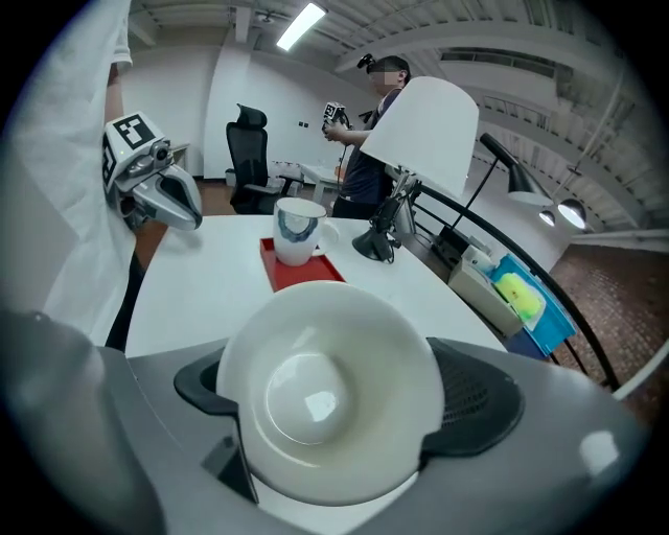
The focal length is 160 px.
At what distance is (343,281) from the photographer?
0.819ft

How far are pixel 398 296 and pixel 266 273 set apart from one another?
23.6cm

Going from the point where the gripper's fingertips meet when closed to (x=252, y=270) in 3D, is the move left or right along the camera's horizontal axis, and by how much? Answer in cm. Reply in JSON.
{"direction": "left", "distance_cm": 12.3}

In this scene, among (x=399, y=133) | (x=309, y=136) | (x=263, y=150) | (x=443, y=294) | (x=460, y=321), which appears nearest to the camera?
(x=399, y=133)

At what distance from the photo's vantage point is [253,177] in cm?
109.3

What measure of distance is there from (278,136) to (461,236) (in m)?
3.73

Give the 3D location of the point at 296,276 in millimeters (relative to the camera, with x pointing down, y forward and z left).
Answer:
(20, 242, 63)

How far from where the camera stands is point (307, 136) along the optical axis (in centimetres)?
294.7

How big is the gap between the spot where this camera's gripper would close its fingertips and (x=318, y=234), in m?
0.15

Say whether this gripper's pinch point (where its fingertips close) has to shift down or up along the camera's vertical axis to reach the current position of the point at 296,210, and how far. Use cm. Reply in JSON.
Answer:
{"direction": "up", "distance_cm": 14.2}

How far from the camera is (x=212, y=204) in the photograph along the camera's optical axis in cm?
193.3

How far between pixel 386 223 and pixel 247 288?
0.969 feet

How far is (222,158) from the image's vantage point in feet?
7.97

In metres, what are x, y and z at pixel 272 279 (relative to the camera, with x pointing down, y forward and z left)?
(0.023, 0.216, 0.092)

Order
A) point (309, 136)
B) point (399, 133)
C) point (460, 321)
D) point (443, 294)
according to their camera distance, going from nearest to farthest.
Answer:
point (399, 133) → point (460, 321) → point (443, 294) → point (309, 136)

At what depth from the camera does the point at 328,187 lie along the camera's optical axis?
1132mm

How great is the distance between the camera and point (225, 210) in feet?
6.16

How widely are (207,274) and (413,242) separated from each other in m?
0.60

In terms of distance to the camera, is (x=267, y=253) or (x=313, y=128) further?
(x=313, y=128)

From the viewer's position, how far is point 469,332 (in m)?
0.25

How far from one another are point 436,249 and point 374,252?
364mm

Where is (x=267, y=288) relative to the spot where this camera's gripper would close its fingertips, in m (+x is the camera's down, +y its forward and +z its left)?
(-0.017, 0.104, 0.091)

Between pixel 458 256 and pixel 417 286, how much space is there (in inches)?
20.17

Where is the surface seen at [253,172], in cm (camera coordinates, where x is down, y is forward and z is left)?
(-73.1, 108.2, 66.8)

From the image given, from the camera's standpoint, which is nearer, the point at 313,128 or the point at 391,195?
the point at 391,195

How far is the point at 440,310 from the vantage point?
11.11 inches

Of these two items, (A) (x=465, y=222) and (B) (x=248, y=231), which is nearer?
(B) (x=248, y=231)
